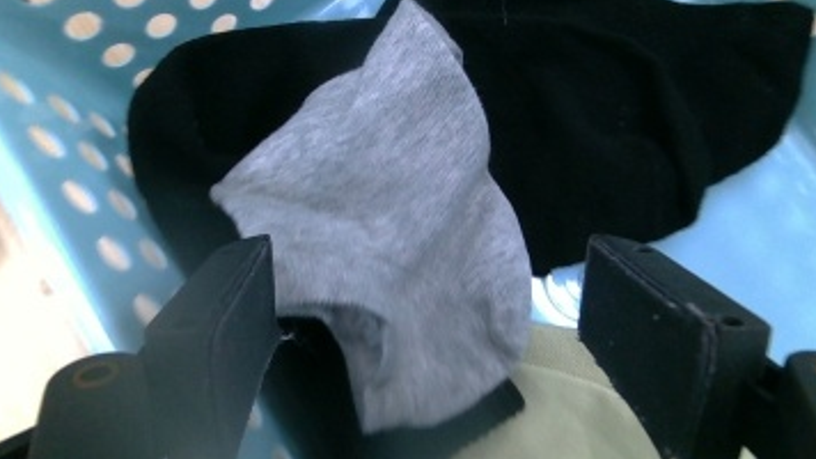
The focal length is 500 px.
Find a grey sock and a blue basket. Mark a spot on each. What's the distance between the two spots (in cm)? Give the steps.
Grey sock: pixel (370, 193), depth ≈ 13.3 cm
Blue basket: pixel (40, 37), depth ≈ 12.6 cm
Difference in the image plane ≈ 9.2 cm
Depth difference = 13.3 − 12.6 = 0.7 cm
Total distance = √(difference in the image plane² + depth difference²) = √(9.2² + 0.7²) = 9.2 cm
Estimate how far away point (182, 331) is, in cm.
6.5
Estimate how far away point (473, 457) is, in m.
0.156
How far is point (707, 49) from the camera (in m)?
0.153
